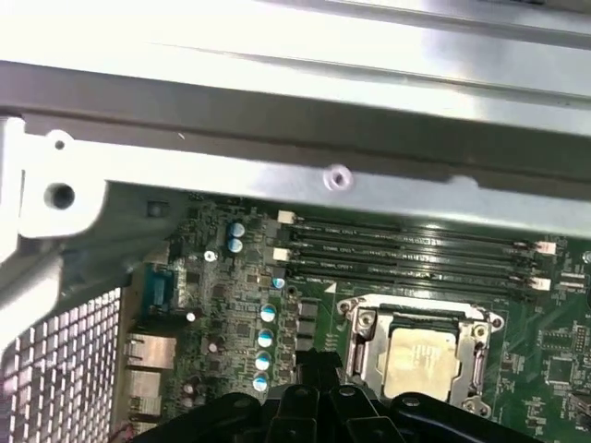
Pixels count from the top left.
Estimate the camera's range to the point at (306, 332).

21.6 cm

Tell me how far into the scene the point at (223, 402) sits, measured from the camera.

10.7 cm

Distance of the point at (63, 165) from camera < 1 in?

No

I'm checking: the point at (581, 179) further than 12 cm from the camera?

No

